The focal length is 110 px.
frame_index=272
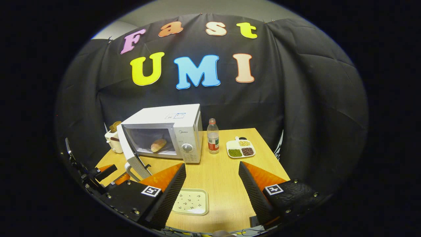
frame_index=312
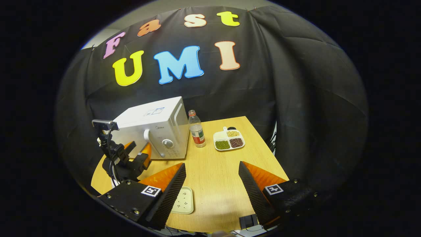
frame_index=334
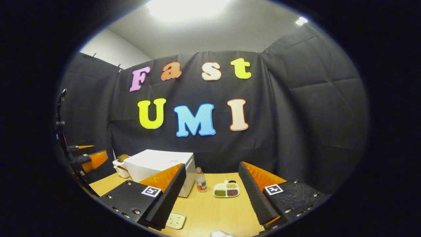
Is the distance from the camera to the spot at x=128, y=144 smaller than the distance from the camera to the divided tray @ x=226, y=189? nope
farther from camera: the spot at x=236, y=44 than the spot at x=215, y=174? yep
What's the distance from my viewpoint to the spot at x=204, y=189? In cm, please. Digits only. 51.2
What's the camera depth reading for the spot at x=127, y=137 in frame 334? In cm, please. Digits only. 82.6
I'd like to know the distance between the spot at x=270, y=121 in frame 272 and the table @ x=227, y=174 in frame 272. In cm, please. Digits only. 71.2
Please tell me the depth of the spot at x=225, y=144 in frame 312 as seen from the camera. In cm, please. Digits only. 51.3
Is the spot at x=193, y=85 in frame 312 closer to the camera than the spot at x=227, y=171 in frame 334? yep
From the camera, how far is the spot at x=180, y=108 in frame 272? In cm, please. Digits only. 57.6
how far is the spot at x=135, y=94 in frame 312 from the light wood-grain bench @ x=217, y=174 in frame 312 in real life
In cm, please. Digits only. 87.1
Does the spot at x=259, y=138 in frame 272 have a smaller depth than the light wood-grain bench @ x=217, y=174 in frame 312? nope
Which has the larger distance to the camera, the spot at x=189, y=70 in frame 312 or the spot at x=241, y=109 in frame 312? spot at x=241, y=109 in frame 312
